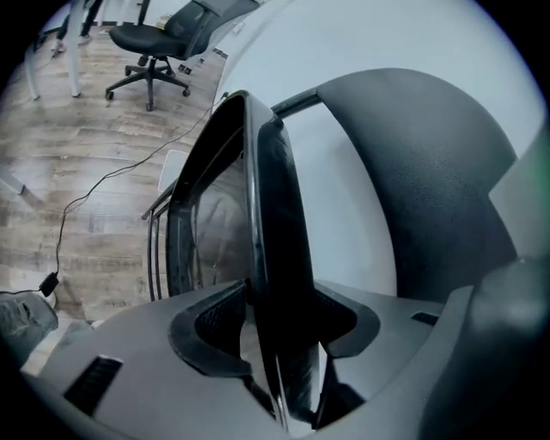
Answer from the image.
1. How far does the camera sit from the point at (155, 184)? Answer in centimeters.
About 54cm
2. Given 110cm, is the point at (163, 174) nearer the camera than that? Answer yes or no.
Yes
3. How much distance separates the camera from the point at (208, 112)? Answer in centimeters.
About 88cm
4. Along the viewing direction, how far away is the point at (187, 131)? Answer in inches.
About 29in
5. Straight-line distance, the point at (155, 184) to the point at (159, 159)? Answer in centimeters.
About 17cm
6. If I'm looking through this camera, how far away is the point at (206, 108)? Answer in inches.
About 34in
